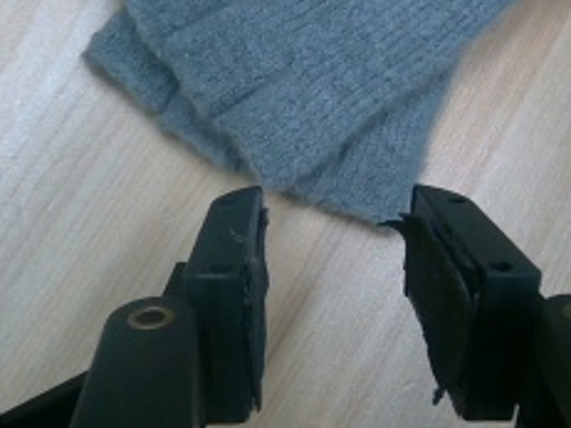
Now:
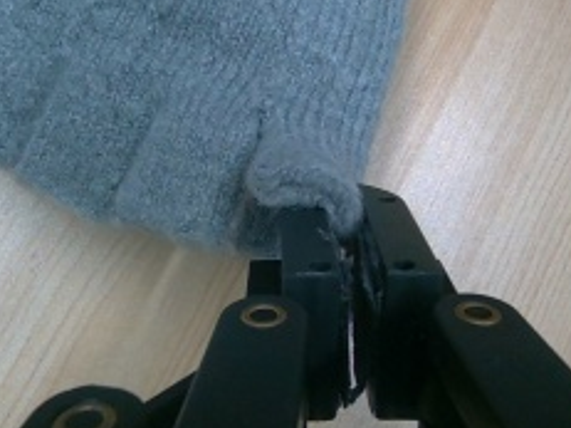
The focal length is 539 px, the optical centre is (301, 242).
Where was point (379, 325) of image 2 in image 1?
moved
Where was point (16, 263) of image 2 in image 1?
[151, 214]
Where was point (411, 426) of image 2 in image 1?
hidden
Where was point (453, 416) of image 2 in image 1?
on the gripper
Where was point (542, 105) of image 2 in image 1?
out of view
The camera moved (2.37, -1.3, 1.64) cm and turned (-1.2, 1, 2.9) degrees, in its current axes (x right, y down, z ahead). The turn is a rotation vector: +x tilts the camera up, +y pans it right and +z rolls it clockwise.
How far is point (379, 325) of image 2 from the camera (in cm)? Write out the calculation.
Same point in image 1: it moved, so can't triangulate
Depth: about 8.4 cm
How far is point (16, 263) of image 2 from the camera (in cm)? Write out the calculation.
Same point in image 1: (151, 214)
Lens distortion: small
With the camera's turn undone = (151, 214) rotated by (1.2, -1, -2.9) degrees = (139, 210)
Shift in x = 139 - 16 = 123 px
Pixels from centre = 139 - 301 = -162 px
Depth = (focal length * move right - pixels from centre * move ahead) / shift = (539 * 2.37 - (-162) * 1.64) / 123 = (1277.43 - (-265.68)) / 123 = 1543.11 / 123 = 12.5 cm
